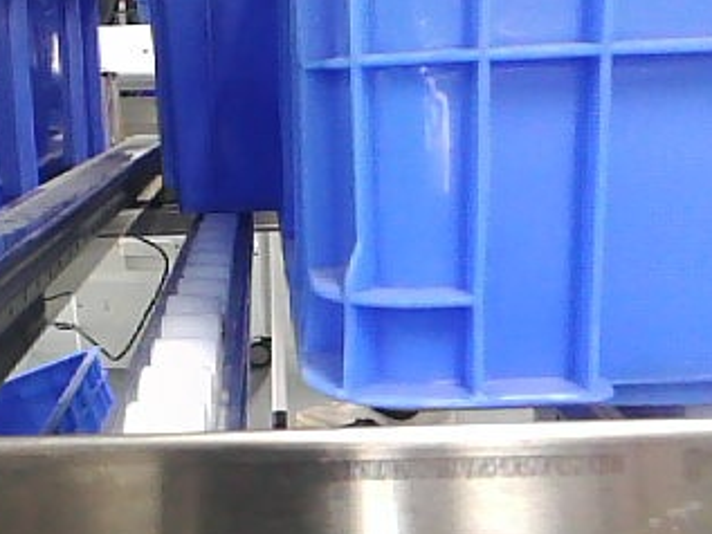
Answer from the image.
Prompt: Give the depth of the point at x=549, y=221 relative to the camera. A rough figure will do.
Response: About 263mm.

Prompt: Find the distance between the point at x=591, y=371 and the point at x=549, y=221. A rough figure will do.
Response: I get 37mm.

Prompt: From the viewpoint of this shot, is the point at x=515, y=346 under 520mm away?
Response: yep

